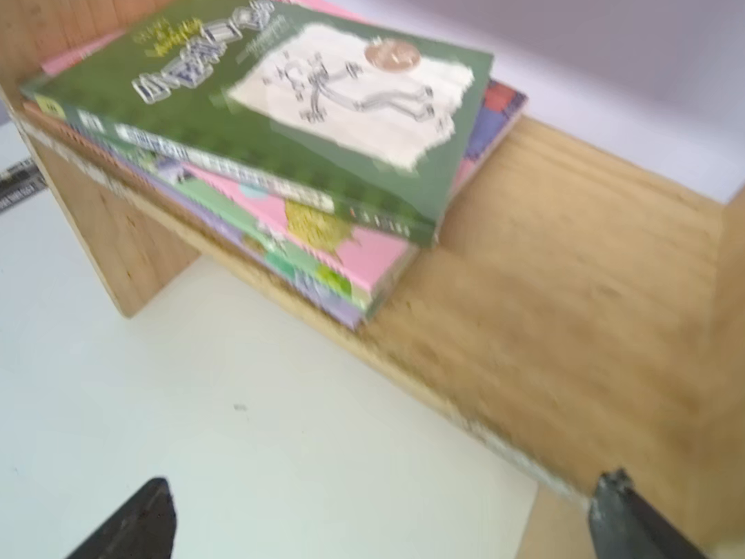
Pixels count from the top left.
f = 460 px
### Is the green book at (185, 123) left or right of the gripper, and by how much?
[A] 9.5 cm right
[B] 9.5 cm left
[B]

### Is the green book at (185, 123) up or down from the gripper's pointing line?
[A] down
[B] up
[B]

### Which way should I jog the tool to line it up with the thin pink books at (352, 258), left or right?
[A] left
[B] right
[A]

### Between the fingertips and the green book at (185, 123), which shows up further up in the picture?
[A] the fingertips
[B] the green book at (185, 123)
[B]

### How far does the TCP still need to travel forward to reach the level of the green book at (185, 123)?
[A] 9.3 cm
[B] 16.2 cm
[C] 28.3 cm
[B]

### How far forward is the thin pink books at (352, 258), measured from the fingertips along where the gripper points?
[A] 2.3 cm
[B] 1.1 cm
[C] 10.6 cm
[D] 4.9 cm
[C]

